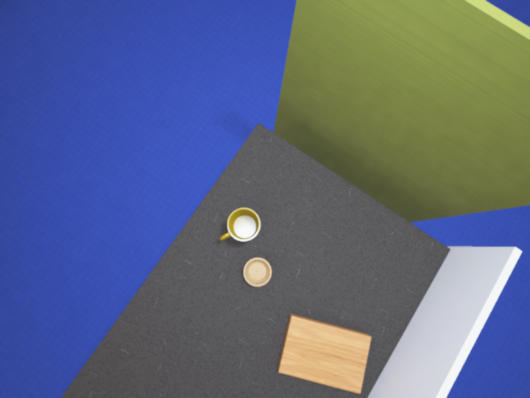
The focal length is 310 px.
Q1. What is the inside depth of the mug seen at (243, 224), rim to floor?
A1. approx. 11 cm

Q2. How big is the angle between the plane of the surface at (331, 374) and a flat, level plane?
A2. approx. 0°

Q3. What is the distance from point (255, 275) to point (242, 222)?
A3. approx. 18 cm

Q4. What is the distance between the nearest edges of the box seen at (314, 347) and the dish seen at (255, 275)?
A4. approx. 13 cm

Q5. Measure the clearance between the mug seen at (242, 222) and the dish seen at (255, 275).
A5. approx. 6 cm

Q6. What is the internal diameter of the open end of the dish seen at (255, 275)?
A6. approx. 8 cm

